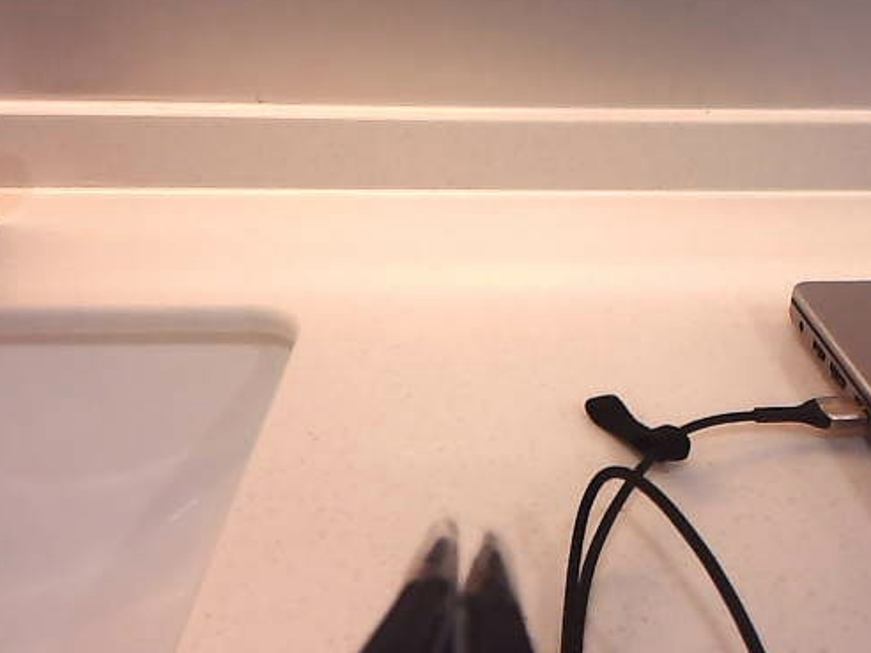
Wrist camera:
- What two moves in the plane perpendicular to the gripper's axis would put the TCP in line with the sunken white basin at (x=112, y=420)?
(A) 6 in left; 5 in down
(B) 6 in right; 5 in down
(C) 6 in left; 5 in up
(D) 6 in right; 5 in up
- A
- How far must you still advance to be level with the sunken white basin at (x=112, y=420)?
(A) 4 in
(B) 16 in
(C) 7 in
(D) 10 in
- C
